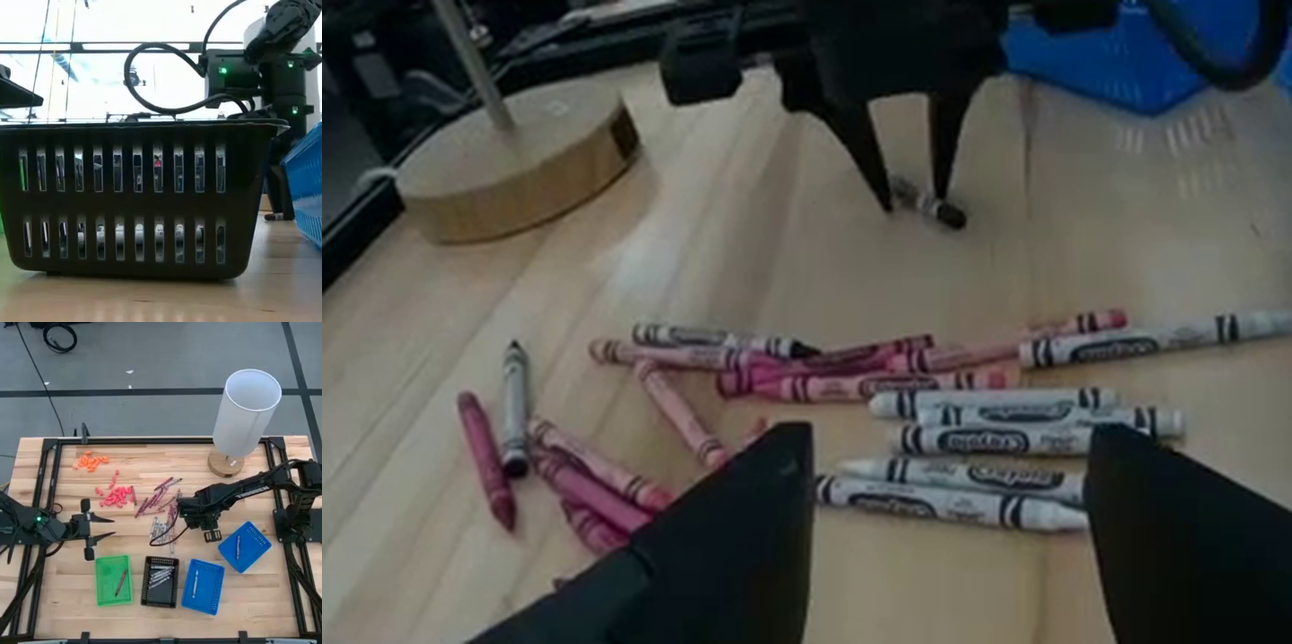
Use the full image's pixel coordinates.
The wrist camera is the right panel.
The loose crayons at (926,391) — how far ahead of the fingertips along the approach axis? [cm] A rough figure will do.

20 cm

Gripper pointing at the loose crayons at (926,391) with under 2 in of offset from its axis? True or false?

False

